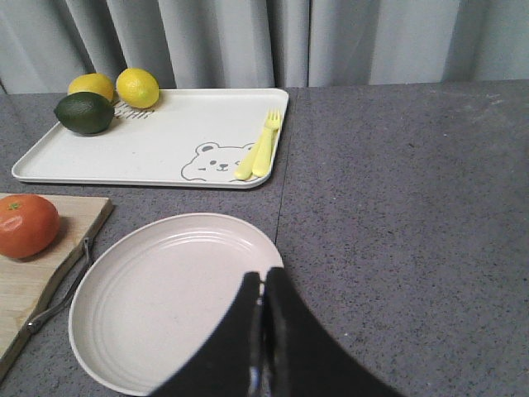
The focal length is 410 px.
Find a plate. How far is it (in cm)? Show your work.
Position in the image: (150, 302)
Endpoints: (84, 368), (235, 217)
Size in pixels = sqrt((235 - 84)^2 + (368 - 217)^2) = 214 px
Real size: about 19.6 cm
Distance from the camera = focal length * real size / size in pixels = 410 * 19.6 / 214 = 37.6 cm
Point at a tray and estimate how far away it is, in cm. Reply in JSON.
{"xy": [186, 141], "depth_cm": 62.0}
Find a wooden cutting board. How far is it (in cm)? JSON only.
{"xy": [30, 280], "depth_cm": 41.9}
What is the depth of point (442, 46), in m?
0.665
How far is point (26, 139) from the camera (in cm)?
68.2
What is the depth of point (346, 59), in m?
0.718
